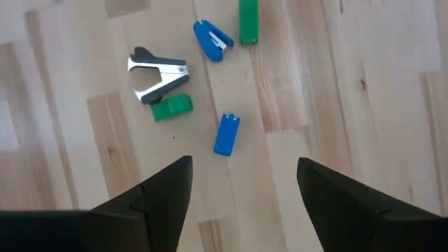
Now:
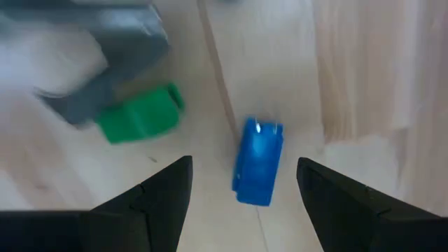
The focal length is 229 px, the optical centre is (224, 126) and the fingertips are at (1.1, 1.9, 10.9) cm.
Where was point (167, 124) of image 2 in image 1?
[184, 108]
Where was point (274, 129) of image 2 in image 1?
[235, 118]
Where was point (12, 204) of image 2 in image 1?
[92, 164]
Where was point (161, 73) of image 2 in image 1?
[185, 90]
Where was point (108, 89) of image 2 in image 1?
[159, 95]
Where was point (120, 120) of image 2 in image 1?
[162, 107]
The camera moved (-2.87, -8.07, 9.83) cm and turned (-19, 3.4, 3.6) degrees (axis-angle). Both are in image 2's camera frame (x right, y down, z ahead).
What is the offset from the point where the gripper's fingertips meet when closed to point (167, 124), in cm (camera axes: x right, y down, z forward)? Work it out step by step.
Match in image 1: (184, 108)
Lens distortion: small
Corrected for the turn = (184, 108) rotated by (19, -3.4, -3.6) degrees = (162, 29)
Shift in y = 29 - 124 = -95 px
Pixels from centre = 29 - 126 = -97 px
Depth = (focal length * move down - pixels from centre * move ahead) / shift = (229 * (-8.07) - (-97) * 9.83) / (-95) = (-1848.03 - (-953.51)) / (-95) = -894.52 / (-95) = 9.4 cm
Right of the camera = (x - centre x) * depth / focal length = (167 - 224) * 9.4 / 229 = -2.3 cm
Down from the camera = (y - centre y) * depth / focal length = (124 - 126) * 9.4 / 229 = -0.1 cm
Offset = (right, down, depth) - fingertips = (-2.3, -0.1, 9.4) - (1.1, 1.9, 10.9) = (-3.4, -2.0, -1.5) cm
Would the fingertips close on that exact spot? no
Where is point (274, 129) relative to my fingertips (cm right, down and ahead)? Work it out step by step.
Match in image 1: (235, 118)
Lens distortion: small
Corrected for the turn = (235, 118) rotated by (19, -3.4, -3.6) degrees = (218, 38)
Shift in y = 38 - 129 = -91 px
Pixels from centre = 38 - 126 = -88 px
Depth = (focal length * move down - pixels from centre * move ahead) / shift = (229 * (-8.07) - (-88) * 9.83) / (-91) = (-1848.03 - (-865.04)) / (-91) = -982.99 / (-91) = 10.8 cm
Right of the camera = (x - centre x) * depth / focal length = (274 - 224) * 10.8 / 229 = 2.4 cm
Down from the camera = (y - centre y) * depth / focal length = (129 - 126) * 10.8 / 229 = 0.1 cm
Offset = (right, down, depth) - fingertips = (2.4, 0.1, 10.8) - (1.1, 1.9, 10.9) = (1.3, -1.8, -0.1) cm
Would the fingertips close on that exact spot? maybe
